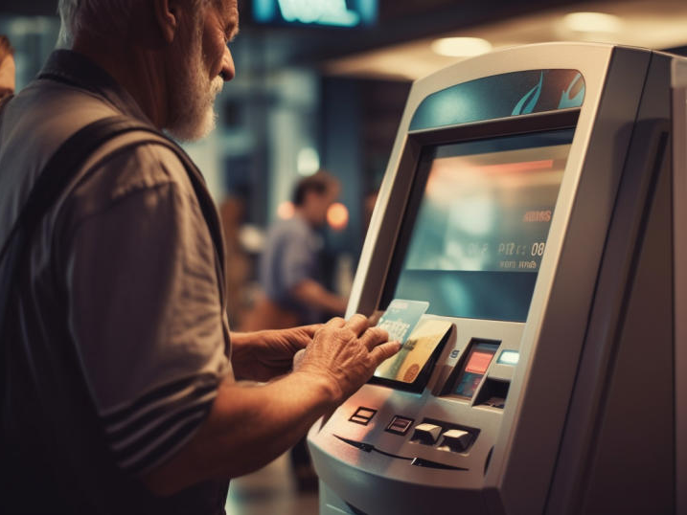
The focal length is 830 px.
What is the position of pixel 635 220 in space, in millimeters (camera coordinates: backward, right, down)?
(-1273, 453, -57)

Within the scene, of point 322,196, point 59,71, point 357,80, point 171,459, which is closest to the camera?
point 171,459

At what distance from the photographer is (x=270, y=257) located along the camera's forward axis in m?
4.81

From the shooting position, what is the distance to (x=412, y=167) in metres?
1.71

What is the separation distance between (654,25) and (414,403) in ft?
14.2

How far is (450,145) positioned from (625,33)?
4081 mm

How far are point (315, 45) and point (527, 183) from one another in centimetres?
580

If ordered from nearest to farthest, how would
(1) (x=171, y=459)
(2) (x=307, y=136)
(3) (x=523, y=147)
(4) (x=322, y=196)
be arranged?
(1) (x=171, y=459), (3) (x=523, y=147), (4) (x=322, y=196), (2) (x=307, y=136)

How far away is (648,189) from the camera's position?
4.23ft

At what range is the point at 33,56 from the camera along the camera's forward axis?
26.8 feet

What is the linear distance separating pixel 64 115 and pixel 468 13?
4520 millimetres

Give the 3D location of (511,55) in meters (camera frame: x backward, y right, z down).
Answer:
(-1.48, 0.30, -0.36)

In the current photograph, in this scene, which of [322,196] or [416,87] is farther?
[322,196]

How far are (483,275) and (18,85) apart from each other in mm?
8895

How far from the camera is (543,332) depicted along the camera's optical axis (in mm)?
1244

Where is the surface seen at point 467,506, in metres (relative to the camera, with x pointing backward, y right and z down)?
(-1.24, 0.19, 0.38)

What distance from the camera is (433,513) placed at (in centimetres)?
128

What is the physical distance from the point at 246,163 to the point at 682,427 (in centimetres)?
1186

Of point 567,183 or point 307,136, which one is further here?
point 307,136

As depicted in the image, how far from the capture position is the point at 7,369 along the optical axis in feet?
3.42

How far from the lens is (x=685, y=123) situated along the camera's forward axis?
1173mm

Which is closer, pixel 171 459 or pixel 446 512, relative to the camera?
pixel 171 459

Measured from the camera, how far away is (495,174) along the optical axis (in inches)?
61.7
